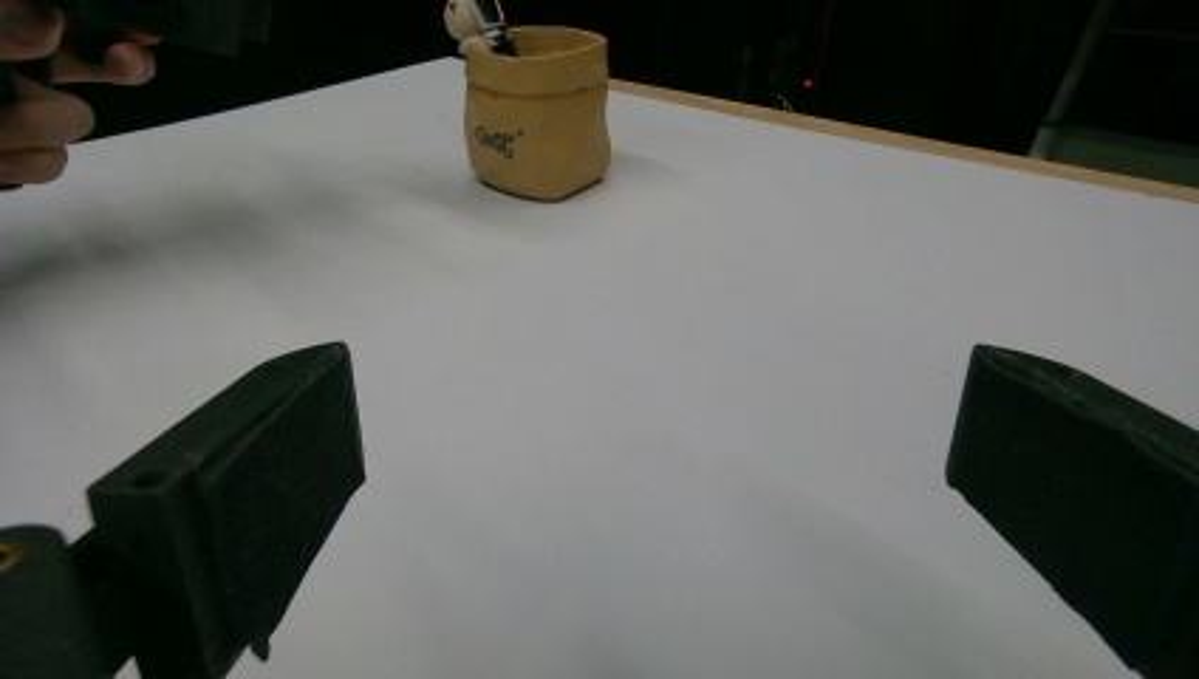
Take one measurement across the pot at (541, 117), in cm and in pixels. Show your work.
Physical size ≈ 7.7 cm
Edges: (465, 113), (603, 113)
Size in pixels = 603 − 465 = 138 px
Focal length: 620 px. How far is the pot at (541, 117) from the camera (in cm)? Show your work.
Depth = focal length × physical size ÷ size in pixels = 620 × 7.7 ÷ 138 = 34.6 cm
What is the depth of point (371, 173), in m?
0.384
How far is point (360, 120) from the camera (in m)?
0.474
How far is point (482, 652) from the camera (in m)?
0.141
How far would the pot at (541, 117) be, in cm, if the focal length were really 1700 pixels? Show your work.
Depth = focal length × physical size ÷ size in pixels = 1700 × 7.7 ÷ 138 = 94.9 cm
